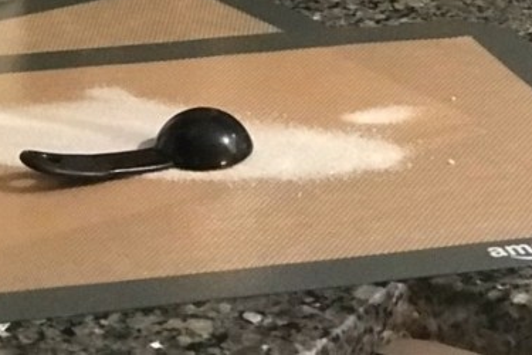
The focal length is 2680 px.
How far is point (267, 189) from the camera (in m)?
1.23
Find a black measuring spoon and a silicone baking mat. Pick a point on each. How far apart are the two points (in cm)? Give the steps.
Black measuring spoon: pixel (166, 148), depth ≈ 124.6 cm
Silicone baking mat: pixel (247, 229), depth ≈ 119.3 cm
Gap across the image ≈ 4.7 cm
Depth gap = 124.6 - 119.3 = 5.3 cm
Straight-line distance = √(gap across the image² + depth gap²) = √(4.7² + 5.3²) = 7.1 cm
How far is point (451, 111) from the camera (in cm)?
131.4
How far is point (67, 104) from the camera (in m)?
1.31
